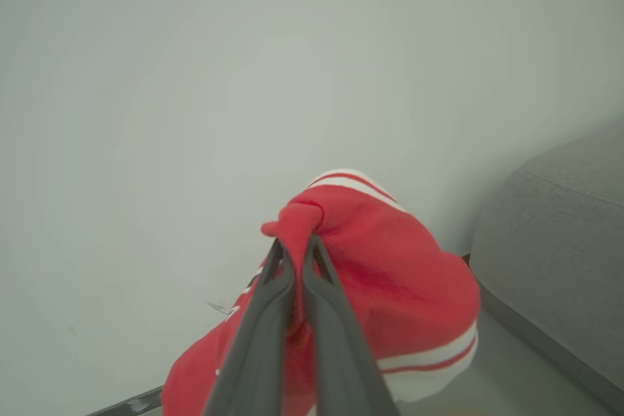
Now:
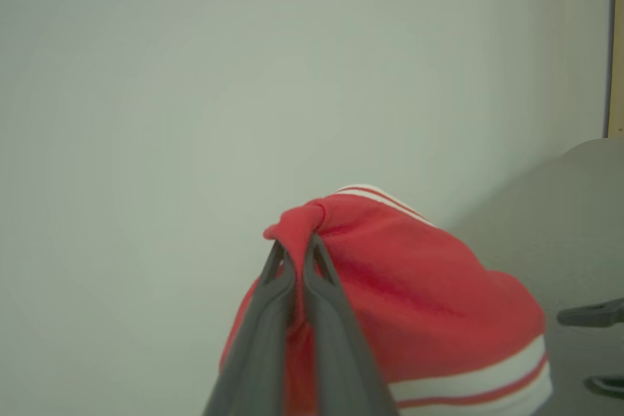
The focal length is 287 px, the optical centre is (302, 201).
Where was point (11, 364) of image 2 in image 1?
[1, 179]
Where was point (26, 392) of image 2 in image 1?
[22, 218]
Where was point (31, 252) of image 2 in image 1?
[17, 25]
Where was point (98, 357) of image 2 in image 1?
[109, 194]
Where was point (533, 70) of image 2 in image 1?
out of view
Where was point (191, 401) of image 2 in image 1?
[216, 270]
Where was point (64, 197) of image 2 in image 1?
out of view
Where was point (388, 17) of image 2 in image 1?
out of view
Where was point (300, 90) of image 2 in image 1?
out of view
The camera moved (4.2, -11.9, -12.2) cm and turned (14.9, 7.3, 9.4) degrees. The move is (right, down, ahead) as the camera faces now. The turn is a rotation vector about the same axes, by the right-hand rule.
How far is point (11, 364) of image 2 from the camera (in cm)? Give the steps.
In image 1: (1, 179)
Lens distortion: too large to triangulate
Estimated depth: about 36.0 cm
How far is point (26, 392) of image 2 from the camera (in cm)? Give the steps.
In image 1: (22, 218)
Lens distortion: too large to triangulate
Estimated depth: about 37.2 cm
